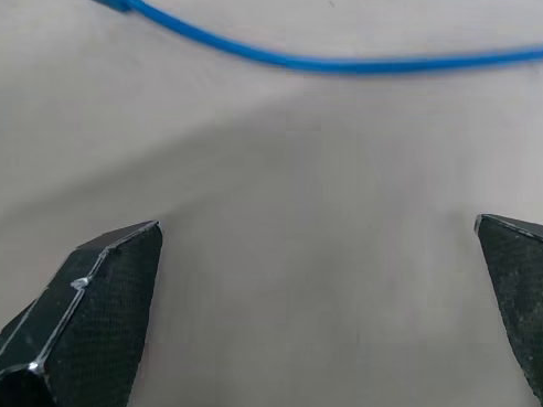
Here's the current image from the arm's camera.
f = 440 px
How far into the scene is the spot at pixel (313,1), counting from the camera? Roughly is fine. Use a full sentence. The distance from the camera to the spot at pixel (313,1) is 188 mm.
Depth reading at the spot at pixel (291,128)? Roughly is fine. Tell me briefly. The spot at pixel (291,128) sits 136 mm from the camera.
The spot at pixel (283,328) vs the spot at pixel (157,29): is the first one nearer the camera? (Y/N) Y.
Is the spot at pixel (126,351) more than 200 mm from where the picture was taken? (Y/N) N.
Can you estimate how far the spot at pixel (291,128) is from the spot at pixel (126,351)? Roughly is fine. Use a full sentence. A string stretched from the spot at pixel (126,351) to the spot at pixel (291,128) would measure 83 mm.
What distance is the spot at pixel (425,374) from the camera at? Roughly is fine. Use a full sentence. Measured from the camera, the spot at pixel (425,374) is 89 mm away.
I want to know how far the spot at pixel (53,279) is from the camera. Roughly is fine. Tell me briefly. The spot at pixel (53,279) sits 72 mm from the camera.
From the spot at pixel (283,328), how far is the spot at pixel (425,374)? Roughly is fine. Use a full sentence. A string stretched from the spot at pixel (283,328) to the spot at pixel (425,374) would measure 31 mm.
